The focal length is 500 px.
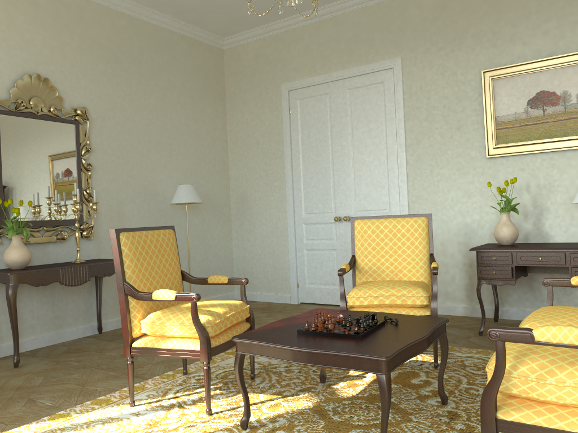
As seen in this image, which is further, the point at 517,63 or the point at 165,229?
the point at 517,63

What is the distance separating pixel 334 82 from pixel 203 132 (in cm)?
184

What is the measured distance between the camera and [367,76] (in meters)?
5.77

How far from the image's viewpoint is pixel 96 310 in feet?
16.7

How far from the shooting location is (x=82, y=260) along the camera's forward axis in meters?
4.74

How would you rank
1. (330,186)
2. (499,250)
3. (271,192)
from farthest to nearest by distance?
(271,192), (330,186), (499,250)

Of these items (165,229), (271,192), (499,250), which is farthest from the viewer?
(271,192)

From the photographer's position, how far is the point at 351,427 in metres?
2.59

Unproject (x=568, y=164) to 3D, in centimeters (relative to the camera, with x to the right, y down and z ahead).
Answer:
(259, -48, 464)

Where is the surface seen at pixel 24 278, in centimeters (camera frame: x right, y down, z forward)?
(-215, 51, 406)

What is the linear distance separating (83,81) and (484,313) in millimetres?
4502

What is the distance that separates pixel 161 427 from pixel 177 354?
1.27 ft

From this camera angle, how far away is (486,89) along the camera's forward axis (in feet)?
16.4

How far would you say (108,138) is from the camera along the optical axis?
5.39 m

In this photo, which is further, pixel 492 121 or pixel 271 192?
pixel 271 192

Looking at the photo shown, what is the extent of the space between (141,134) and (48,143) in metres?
1.18

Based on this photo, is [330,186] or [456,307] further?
[330,186]

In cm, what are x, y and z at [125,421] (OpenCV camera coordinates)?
(-91, 115, 280)

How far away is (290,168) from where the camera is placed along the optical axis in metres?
6.38

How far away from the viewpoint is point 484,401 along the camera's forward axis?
1739mm

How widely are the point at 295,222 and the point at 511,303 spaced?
8.81 ft

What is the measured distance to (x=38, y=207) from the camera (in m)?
4.67

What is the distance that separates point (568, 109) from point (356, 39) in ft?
7.91
